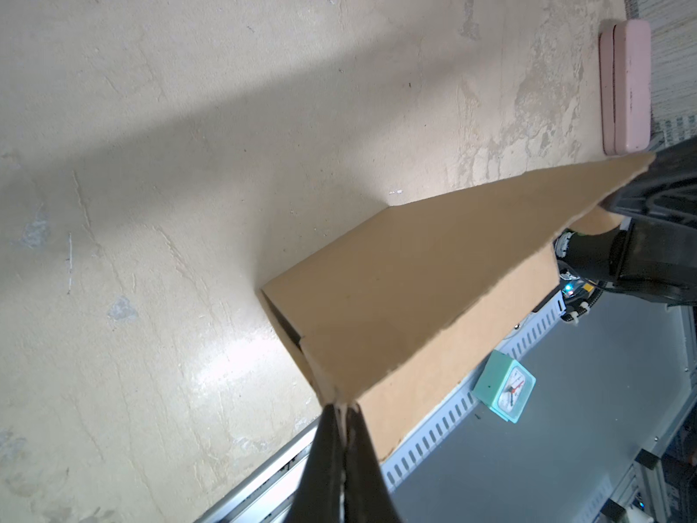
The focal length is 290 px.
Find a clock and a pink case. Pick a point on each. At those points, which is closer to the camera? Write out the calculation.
Clock: pixel (504, 385), depth ≈ 34.8 cm
Pink case: pixel (632, 33), depth ≈ 39.6 cm
Depths: 34.8 < 39.6
Closer: clock
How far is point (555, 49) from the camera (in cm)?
38.0
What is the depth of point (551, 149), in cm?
39.4
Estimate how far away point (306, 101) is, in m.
0.257
